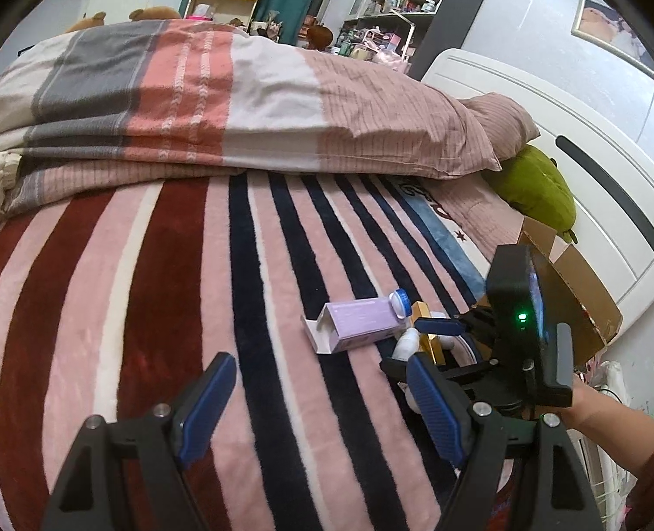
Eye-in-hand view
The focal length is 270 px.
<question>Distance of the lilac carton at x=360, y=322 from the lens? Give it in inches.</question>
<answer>9.7</answer>
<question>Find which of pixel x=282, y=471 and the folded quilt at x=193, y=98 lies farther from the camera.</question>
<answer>folded quilt at x=193, y=98</answer>
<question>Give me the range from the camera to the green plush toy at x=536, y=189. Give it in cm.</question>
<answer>55.6</answer>
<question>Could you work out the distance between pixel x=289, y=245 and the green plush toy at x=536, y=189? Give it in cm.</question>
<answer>69.9</answer>
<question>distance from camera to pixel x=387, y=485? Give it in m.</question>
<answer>0.160</answer>
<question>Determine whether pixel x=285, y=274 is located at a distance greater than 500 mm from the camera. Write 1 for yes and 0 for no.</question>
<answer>0</answer>
